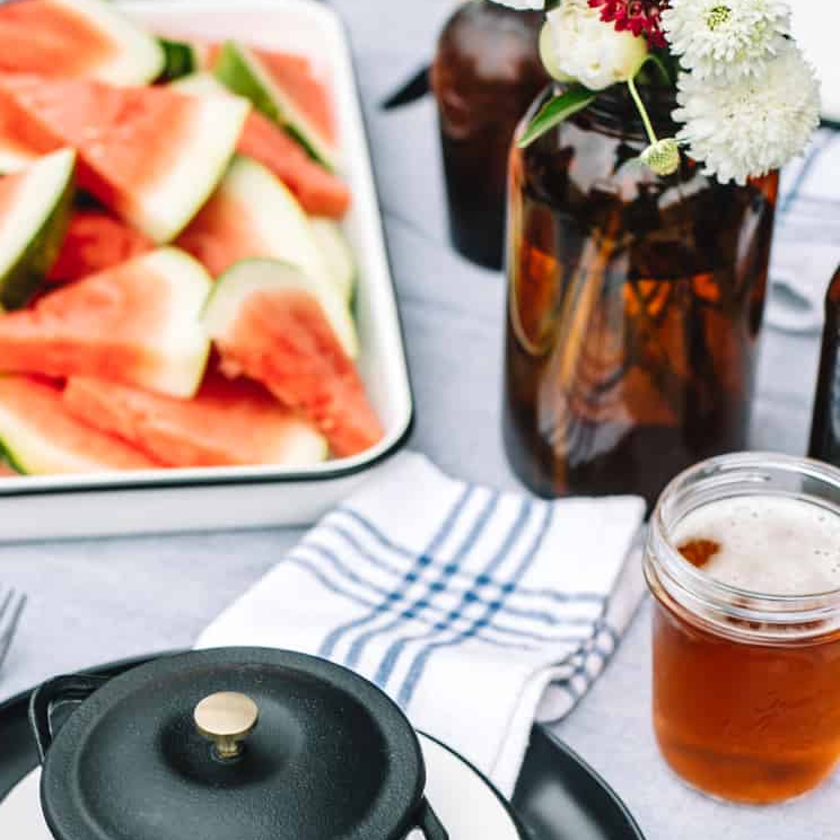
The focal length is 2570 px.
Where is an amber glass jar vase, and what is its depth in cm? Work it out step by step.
Pixel: (626, 304)
Edges: (622, 491), (626, 89)
Size in pixels = √((626 − 622)² + (491 − 89)²) = 402 px
True size ≈ 16.5 cm
Depth = focal length × true size ÷ size in pixels = 2570 × 16.5 ÷ 402 = 105.5 cm
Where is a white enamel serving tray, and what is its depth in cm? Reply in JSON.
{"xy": [94, 495], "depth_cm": 113.0}
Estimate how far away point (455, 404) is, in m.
1.224
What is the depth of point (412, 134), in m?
1.443
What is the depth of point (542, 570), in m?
1.089
